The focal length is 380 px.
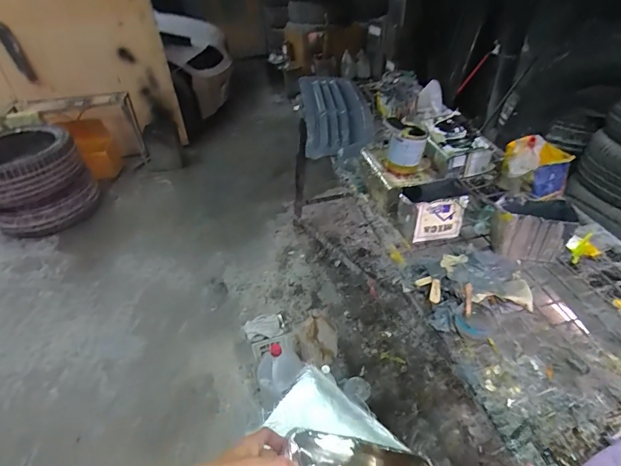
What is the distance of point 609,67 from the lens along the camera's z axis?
1657 millimetres

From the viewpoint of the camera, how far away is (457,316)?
0.827 m

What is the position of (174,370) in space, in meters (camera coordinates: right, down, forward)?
(-0.582, 0.586, 1.612)

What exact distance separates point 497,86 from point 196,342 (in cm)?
243.5

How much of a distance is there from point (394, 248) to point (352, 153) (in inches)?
20.61

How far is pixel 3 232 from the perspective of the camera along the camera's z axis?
6.904 feet

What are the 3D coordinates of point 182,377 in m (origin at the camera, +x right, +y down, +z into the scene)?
(-0.541, 0.609, 1.590)

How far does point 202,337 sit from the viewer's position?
171.2 centimetres

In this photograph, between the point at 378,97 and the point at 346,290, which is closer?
the point at 378,97

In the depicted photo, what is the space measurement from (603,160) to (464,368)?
1.541 metres

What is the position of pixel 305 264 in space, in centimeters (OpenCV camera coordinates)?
(-2.6, 17.3, 204.8)

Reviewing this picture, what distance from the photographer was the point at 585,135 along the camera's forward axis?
2037mm

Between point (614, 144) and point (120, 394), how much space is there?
7.844 ft

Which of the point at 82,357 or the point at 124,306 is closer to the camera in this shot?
the point at 82,357

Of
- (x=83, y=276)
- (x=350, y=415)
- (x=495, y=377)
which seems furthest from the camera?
(x=83, y=276)

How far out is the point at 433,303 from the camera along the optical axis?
0.864 metres

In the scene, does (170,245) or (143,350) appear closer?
(143,350)

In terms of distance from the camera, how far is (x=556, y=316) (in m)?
0.859

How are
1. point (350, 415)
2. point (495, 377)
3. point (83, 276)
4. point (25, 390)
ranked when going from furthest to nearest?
point (83, 276) > point (25, 390) > point (495, 377) > point (350, 415)

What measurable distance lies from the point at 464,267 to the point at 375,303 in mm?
909

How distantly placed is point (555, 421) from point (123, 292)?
1.833 metres

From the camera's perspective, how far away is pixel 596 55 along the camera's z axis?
1.638 metres

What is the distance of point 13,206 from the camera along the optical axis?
2015 mm
